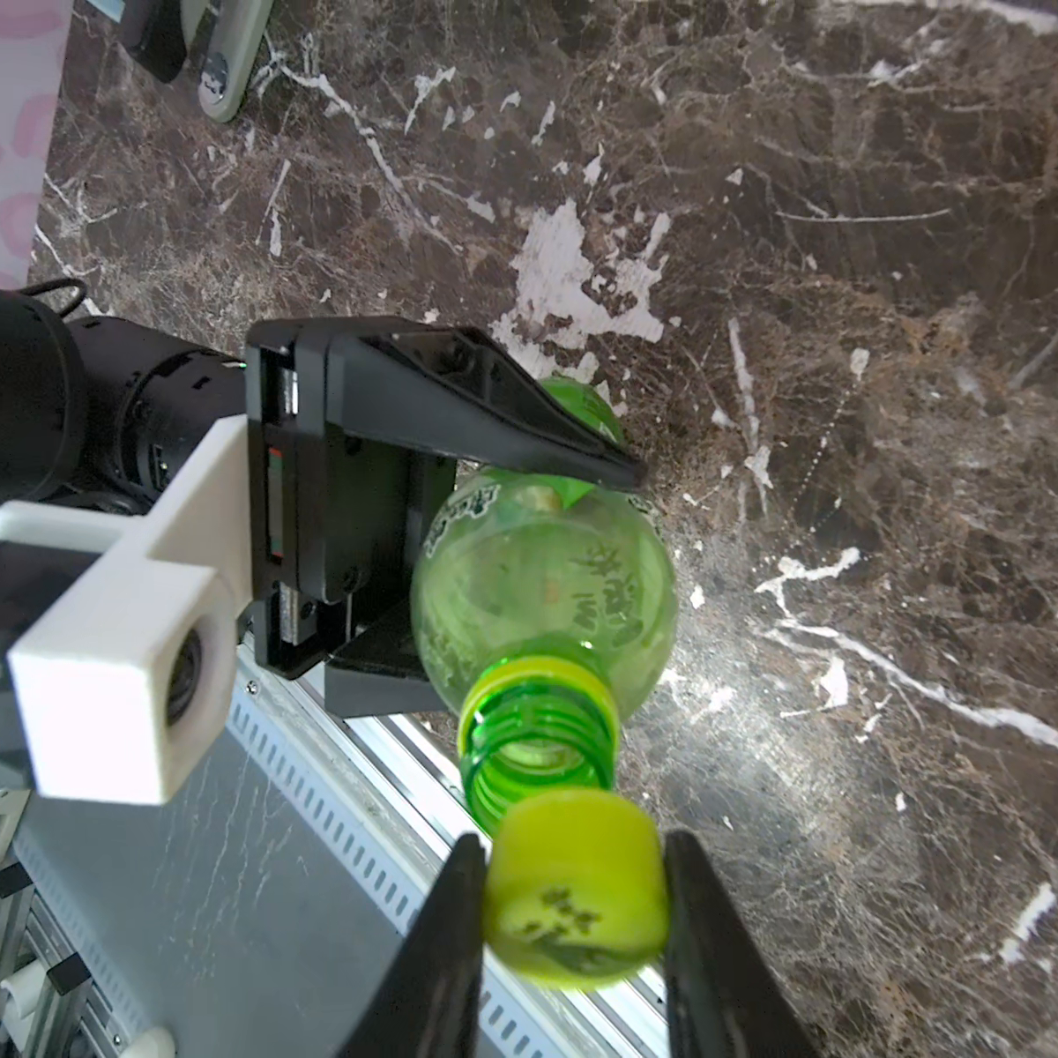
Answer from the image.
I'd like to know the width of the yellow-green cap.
1 inch.
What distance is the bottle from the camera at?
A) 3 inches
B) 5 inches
B
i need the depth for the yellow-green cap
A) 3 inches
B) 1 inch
A
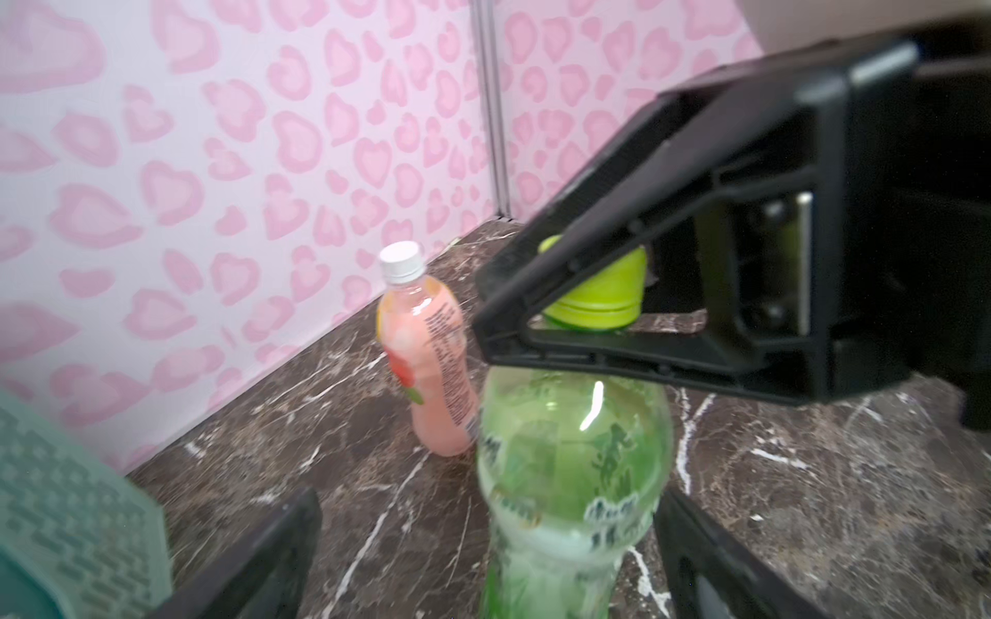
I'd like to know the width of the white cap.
1 inch.
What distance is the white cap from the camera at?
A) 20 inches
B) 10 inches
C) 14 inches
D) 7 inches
B
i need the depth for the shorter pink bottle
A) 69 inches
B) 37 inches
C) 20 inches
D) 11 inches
D
